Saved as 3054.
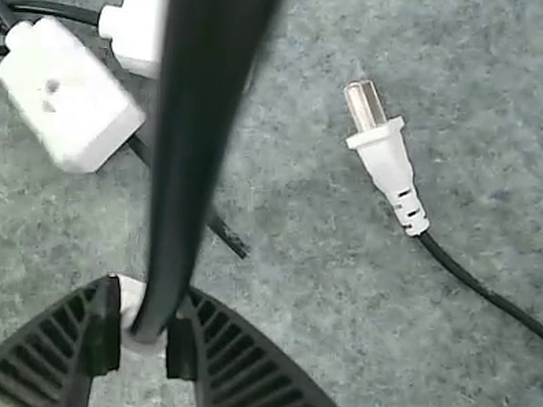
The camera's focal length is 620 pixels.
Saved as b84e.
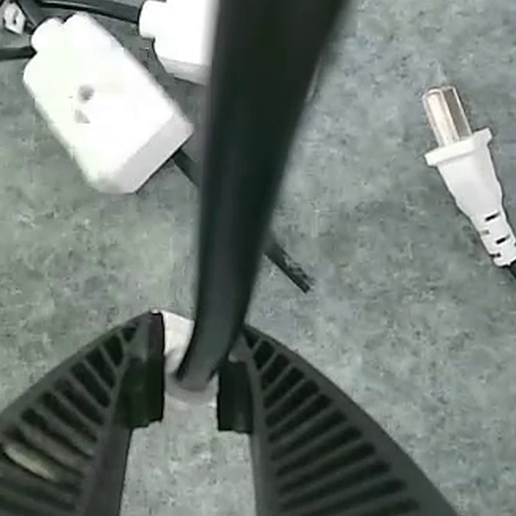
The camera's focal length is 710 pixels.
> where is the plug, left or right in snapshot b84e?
left
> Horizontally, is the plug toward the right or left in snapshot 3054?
left
